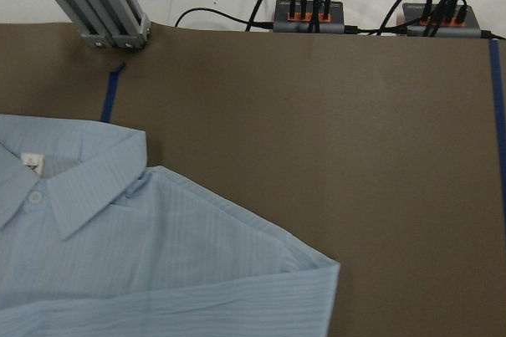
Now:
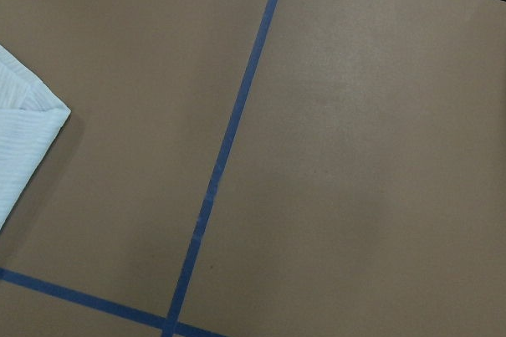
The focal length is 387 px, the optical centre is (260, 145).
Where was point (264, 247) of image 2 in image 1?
out of view
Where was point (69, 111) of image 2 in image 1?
[337, 264]
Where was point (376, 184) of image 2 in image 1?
out of view
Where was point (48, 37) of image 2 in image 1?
[280, 182]
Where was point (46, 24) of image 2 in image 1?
[273, 169]
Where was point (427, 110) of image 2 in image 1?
out of view
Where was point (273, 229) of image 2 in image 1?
out of view
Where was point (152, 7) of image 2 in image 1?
[378, 126]
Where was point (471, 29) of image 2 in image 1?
out of view
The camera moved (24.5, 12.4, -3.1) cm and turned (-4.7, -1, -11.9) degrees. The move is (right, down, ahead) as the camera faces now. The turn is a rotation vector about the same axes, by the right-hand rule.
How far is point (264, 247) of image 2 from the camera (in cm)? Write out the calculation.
Same point in image 1: out of view, so can't triangulate
Depth: about 35.6 cm
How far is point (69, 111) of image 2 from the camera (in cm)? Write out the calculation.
Same point in image 1: (337, 264)
Lens distortion: small
Without the rotation = (337, 264) rotated by (4.7, 1, 11.9) degrees = (320, 244)
Shift in x = 320 - 69 = 251 px
Pixels from centre = 320 - 260 = 60 px
Depth = (focal length * move right - pixels from centre * move ahead) / shift = (387 * 24.5 - 60 * (-3.1)) / 251 = (9481.5 - (-186)) / 251 = 9667.5 / 251 = 38.5 cm
